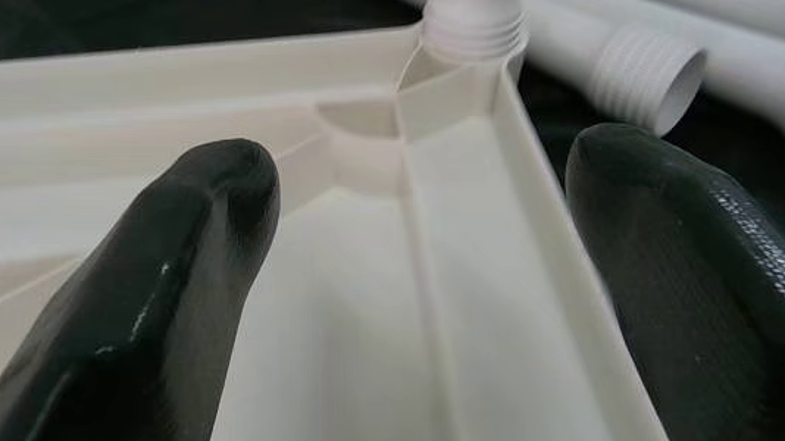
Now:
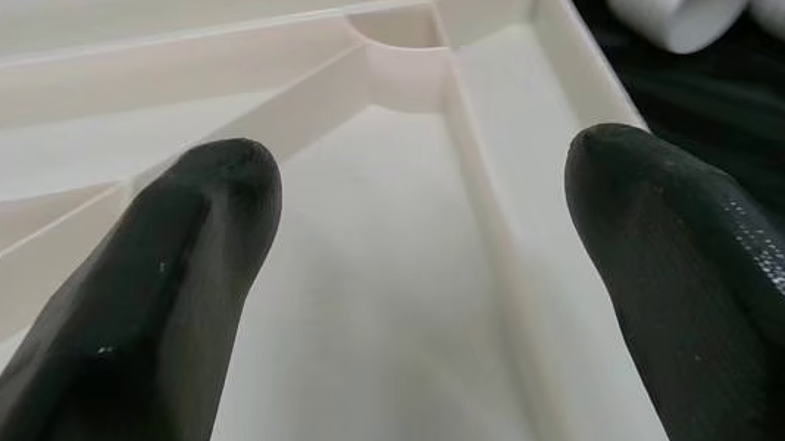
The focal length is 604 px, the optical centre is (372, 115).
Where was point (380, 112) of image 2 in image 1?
[340, 195]
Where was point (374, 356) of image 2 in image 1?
[309, 433]
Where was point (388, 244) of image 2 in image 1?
[334, 324]
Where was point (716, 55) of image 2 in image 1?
hidden
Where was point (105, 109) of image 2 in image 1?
[83, 177]
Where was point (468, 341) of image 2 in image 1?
[398, 423]
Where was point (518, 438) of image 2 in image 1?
out of view
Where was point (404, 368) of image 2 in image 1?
out of view
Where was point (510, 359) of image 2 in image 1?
out of view
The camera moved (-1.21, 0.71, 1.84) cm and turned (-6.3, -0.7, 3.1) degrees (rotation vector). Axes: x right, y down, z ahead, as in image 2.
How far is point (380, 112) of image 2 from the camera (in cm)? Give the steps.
Same point in image 1: (340, 195)
Lens distortion: small
With the camera's turn undone = (340, 195) rotated by (6.3, 0.7, -3.1) degrees = (350, 130)
Shift in x = 350 − 380 = -30 px
Pixels from centre = 350 − 372 = -22 px
Depth = (focal length × move right − pixels from centre × move ahead) ÷ shift = (604 × (-1.21) − (-22) × 1.84) ÷ (-30) = (-730.84 − (-40.48)) ÷ (-30) = -690.36 ÷ (-30) = 23.0 cm
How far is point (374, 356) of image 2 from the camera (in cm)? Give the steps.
Same point in image 1: (309, 433)
Lens distortion: small
With the camera's turn undone = (309, 433) rotated by (6.3, 0.7, -3.1) degrees = (334, 355)
Shift in x = 334 − 374 = -40 px
Pixels from centre = 334 − 372 = -38 px
Depth = (focal length × move right − pixels from centre × move ahead) ÷ shift = (604 × (-1.21) − (-38) × 1.84) ÷ (-40) = (-730.84 − (-69.92)) ÷ (-40) = -660.92 ÷ (-40) = 16.5 cm
